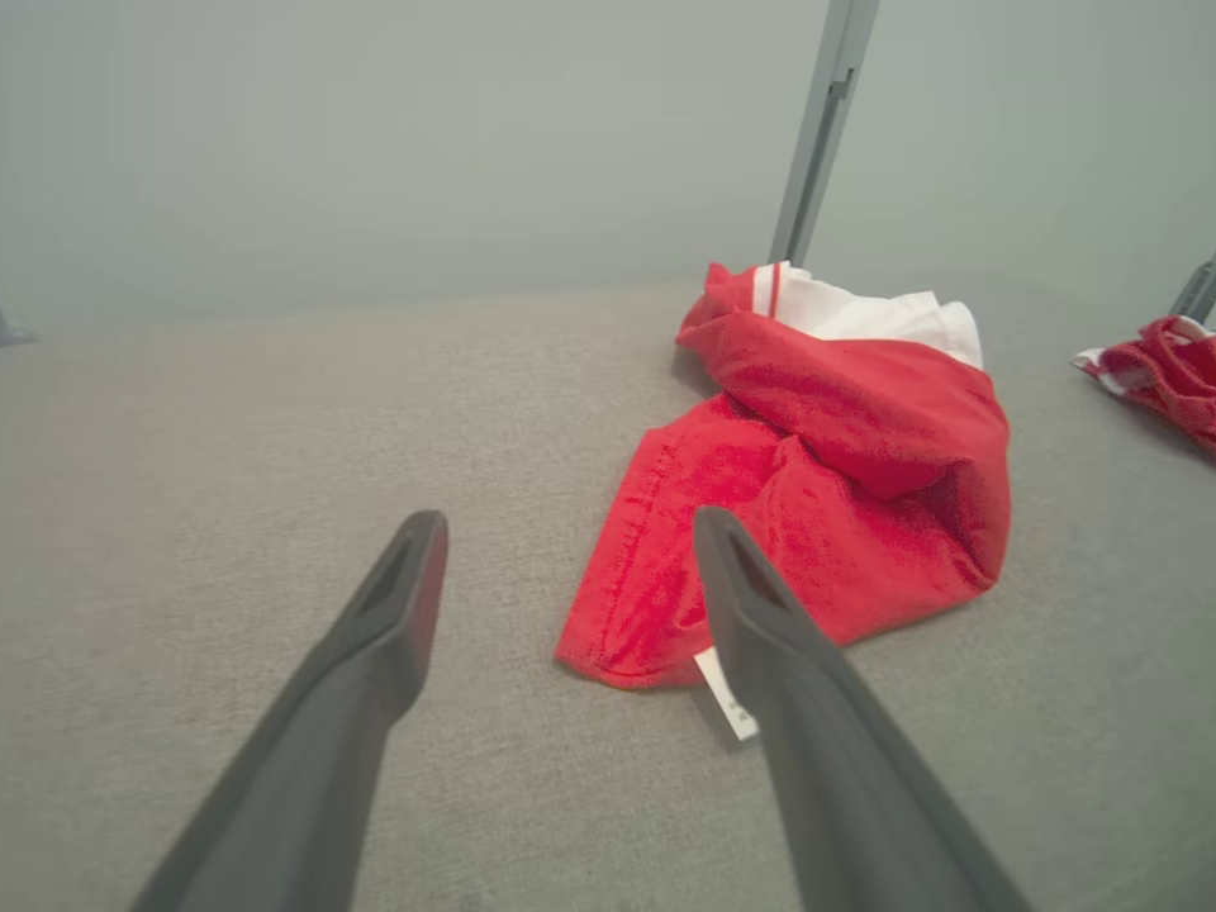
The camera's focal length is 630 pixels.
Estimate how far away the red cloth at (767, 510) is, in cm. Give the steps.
Physical size ~ 16.3 cm
Endpoints: (632, 458), (979, 594)
Size in the image = sqrt((979 - 632)**2 + (594 - 458)**2) = 373 px
Depth = focal length * physical size / size in the image = 630 * 16.3 / 373 = 27.5 cm
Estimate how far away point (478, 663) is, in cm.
23.8
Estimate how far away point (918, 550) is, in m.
0.27
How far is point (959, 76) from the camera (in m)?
0.80
